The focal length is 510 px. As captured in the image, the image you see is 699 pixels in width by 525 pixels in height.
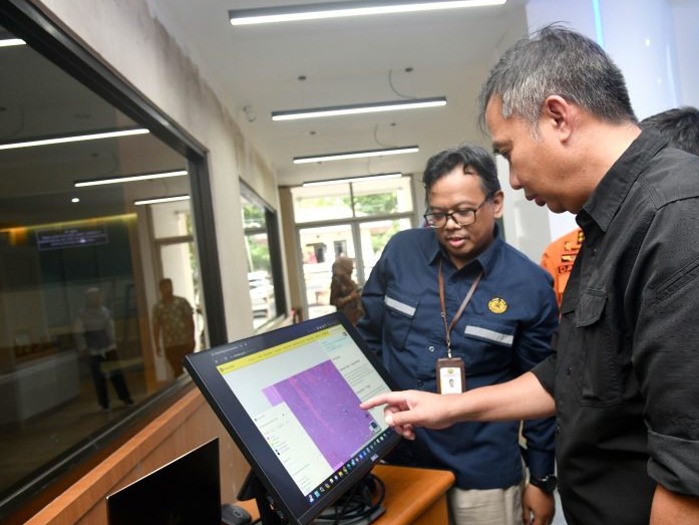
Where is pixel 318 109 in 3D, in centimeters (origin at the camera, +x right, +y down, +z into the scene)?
(-29, -141, 475)

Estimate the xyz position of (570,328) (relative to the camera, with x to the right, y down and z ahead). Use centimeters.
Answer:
(37, 11, 86)

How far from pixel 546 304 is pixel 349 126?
19.4 ft

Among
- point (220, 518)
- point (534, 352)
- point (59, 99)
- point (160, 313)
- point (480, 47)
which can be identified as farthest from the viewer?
point (480, 47)

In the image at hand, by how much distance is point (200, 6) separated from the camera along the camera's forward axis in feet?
10.9

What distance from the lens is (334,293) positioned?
622 centimetres

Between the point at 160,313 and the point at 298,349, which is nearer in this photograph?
the point at 298,349

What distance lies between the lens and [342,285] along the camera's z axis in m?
6.22

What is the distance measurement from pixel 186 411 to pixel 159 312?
118 cm

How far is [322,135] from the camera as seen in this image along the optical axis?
7.09m

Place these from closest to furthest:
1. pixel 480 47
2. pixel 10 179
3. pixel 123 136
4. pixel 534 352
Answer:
pixel 534 352 < pixel 10 179 < pixel 123 136 < pixel 480 47

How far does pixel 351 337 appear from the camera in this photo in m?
1.19

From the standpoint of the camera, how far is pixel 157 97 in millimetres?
2783

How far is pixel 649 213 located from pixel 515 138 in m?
0.25

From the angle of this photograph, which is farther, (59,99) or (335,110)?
(335,110)

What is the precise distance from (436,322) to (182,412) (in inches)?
65.2

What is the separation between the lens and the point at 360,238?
10.8m

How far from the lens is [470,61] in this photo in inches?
196

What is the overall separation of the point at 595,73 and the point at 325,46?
3.89 m

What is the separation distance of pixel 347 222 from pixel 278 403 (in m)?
9.94

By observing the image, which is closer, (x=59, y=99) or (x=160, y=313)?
(x=59, y=99)

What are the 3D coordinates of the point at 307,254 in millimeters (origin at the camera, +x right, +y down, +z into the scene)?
(-883, -168, 10772)

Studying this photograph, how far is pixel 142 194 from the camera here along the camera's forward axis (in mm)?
3574
